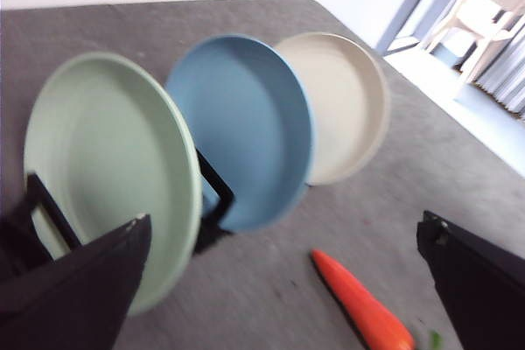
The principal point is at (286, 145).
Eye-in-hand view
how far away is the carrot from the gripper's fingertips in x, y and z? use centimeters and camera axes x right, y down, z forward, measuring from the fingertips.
(10.2, 16.8, 27.7)
